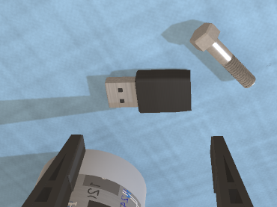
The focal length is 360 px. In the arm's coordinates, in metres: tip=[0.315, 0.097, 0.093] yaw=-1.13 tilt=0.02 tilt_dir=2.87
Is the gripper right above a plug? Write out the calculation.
Plug: at (151, 90)
Where the gripper would land: (152, 103)
Gap right in the image ≈ -0.001 m
Gap up in the image ≈ 0.006 m
Image right, in the arm's axes = (cos(yaw), sin(yaw)) = (cos(-1.13), sin(-1.13)) = (0.427, -0.904)
Image up, in the arm's axes = (-sin(yaw), cos(yaw)) = (0.904, 0.427)
Move = gap right × image right + gap up × image up = -0.001 × (0.427, -0.904) + 0.006 × (0.904, 0.427) = (0.005, 0.003) m
Target = tip + move = (0.315, 0.097) + (0.005, 0.003) = (0.320, 0.100) m
Length of the move = √(0.005² + 0.003²) = 0.006 m
Lined up (within 0.02 m)? 0.006 < 0.02, so yes
